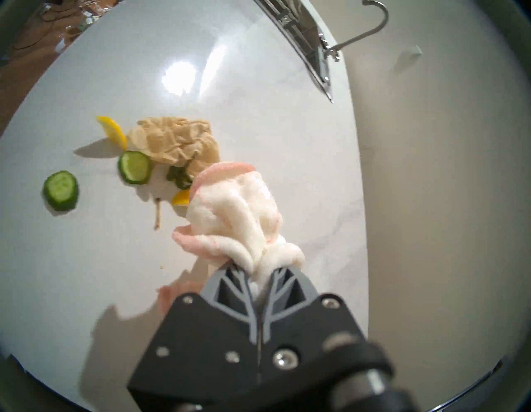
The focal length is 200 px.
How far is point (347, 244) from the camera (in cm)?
53.7
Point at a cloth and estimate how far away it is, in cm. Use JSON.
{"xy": [236, 218], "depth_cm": 9.9}
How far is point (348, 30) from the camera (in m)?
1.261
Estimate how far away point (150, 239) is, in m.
0.173
